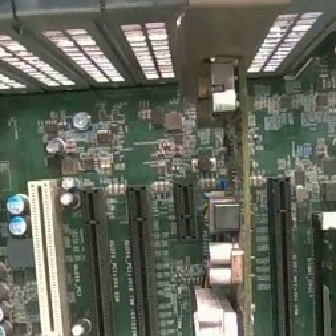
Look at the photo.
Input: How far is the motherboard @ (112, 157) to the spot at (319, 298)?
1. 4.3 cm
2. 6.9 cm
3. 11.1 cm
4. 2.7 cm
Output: 3
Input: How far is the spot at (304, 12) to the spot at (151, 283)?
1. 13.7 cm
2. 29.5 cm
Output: 1
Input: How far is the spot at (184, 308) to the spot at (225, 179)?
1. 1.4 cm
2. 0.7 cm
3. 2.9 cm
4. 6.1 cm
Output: 4
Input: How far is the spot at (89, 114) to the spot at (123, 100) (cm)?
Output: 1.6 cm
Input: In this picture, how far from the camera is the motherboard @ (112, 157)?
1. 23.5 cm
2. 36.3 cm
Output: 1
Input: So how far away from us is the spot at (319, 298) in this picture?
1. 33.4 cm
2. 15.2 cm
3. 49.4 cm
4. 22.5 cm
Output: 4
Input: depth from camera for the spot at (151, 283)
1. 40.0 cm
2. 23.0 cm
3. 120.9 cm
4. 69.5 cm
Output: 2
